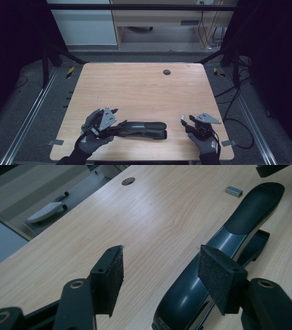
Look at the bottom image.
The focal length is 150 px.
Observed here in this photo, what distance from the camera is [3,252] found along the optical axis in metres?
1.14

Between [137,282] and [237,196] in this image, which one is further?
[237,196]

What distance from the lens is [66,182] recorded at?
4.313ft

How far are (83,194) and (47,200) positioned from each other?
26.49 inches

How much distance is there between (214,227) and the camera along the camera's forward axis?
294mm

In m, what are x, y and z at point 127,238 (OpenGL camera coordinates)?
(-0.043, 0.021, -0.343)

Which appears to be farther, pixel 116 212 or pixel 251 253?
pixel 116 212

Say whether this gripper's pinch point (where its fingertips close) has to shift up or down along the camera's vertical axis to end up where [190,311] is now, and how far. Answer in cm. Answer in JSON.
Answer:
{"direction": "down", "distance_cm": 5.8}

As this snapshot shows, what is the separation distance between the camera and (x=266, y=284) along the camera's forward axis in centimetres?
6.4

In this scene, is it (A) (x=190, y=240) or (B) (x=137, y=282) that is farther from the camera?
(A) (x=190, y=240)

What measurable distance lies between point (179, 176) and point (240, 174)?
0.515ft

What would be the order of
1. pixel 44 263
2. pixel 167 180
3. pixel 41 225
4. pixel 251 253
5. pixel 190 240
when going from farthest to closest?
pixel 41 225
pixel 167 180
pixel 44 263
pixel 190 240
pixel 251 253

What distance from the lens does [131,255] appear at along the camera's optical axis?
31.0 cm

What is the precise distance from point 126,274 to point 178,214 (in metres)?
0.18

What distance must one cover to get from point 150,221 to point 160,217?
0.03 m

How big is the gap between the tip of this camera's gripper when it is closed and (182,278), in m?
0.07

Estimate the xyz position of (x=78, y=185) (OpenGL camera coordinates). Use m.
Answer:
(-0.947, 0.871, -2.085)

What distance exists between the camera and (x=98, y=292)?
2.85 inches

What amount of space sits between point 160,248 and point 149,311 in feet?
0.39

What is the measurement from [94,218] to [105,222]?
4.7cm

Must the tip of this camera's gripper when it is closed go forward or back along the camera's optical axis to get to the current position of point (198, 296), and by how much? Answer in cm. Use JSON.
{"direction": "forward", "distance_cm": 4.1}

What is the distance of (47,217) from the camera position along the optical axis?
1.68 metres

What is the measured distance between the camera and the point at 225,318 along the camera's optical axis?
7.84 inches

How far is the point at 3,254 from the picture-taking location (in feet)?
3.75

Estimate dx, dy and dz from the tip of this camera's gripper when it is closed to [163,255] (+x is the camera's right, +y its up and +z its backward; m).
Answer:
(0.022, -0.008, -0.175)

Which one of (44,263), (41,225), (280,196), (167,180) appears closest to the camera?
(280,196)

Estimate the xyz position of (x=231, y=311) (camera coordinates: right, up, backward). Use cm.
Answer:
(4.1, -3.1, -7.2)
